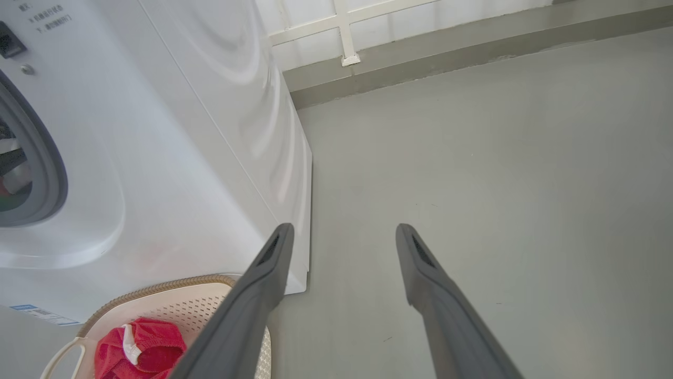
depth separation the clothes near [148, 348] to the pale wall near [368, 27] = 0.599 metres.
